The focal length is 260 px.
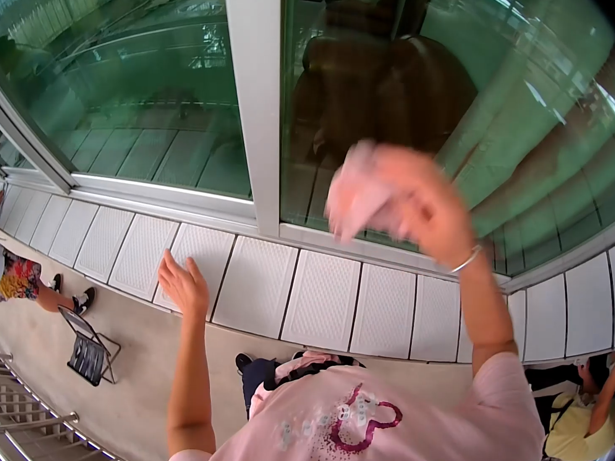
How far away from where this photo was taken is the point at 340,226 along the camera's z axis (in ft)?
0.855

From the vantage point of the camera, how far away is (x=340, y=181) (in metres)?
0.243

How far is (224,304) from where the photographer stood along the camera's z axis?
495mm

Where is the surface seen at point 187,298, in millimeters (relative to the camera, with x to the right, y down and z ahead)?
(-213, 122, 417)

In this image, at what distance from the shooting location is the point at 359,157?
0.755 feet

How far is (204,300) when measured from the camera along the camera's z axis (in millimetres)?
423

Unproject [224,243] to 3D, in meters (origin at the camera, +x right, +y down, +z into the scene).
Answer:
(-0.181, 0.027, 0.550)

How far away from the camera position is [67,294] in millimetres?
1172

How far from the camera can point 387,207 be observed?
252 mm

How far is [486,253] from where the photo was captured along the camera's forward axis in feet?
2.002

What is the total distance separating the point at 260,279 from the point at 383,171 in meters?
0.378

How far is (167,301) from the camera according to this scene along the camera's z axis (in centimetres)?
47.7

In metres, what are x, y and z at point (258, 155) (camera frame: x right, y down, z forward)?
(-0.061, -0.096, 0.315)

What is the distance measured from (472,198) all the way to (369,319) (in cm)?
35.7
